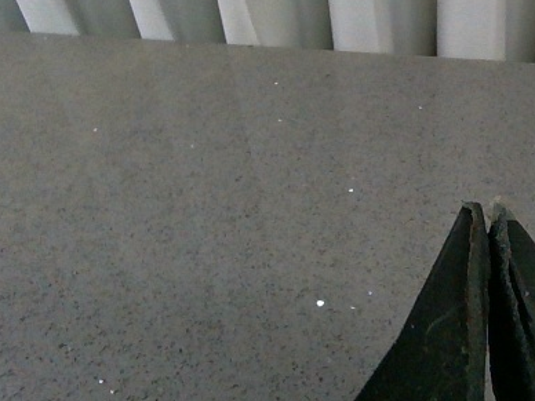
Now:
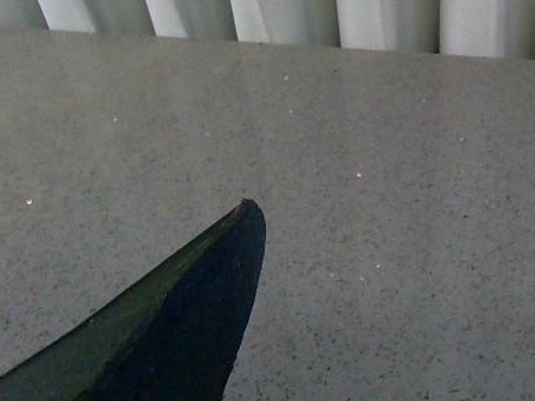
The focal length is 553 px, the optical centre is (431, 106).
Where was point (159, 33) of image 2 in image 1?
[144, 36]
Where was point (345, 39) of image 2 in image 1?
[338, 41]
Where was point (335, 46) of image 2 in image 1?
[328, 48]
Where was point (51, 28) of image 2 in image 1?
[32, 30]
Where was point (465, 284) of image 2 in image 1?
hidden
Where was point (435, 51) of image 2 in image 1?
[432, 54]
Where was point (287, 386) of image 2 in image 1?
out of view
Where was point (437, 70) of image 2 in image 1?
[435, 75]
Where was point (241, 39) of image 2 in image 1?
[230, 41]
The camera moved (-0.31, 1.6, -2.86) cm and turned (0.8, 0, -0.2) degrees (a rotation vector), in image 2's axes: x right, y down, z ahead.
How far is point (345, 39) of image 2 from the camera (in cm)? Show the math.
In image 1: (338, 41)
Lens distortion: small
Without the rotation = (338, 41) rotated by (-0.8, 0, 0.2) degrees = (338, 48)
Parallax in y = 48 - 39 = 9 px, too small to triangulate
Depth: about 70.4 cm
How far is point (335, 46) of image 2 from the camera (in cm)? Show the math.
In image 1: (328, 48)
Lens distortion: small
Without the rotation = (328, 48) rotated by (-0.8, 0, 0.2) degrees = (328, 55)
Parallax in y = 55 - 46 = 9 px, too small to triangulate
Depth: about 73.6 cm
